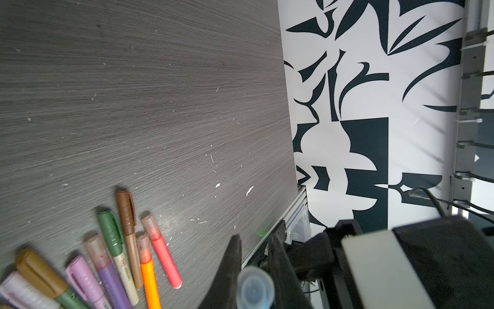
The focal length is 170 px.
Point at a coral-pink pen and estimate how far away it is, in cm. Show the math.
Pixel: (166, 262)
Edges: (145, 214), (180, 287)
Apparent span = sqrt((180 - 145)^2 + (287 - 214)^2) = 81 px
Physical span ≈ 13.5 cm
Depth = focal length * physical span / apparent span = 170 * 13.5 / 81 = 28.3 cm
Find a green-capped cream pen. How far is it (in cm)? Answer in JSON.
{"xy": [109, 232], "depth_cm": 21.8}
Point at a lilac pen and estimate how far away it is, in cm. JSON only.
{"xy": [83, 281], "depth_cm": 20.0}
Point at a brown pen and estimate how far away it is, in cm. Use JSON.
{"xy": [129, 221], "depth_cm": 23.5}
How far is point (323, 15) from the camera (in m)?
0.545
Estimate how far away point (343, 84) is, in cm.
56.1
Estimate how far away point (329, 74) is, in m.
0.576
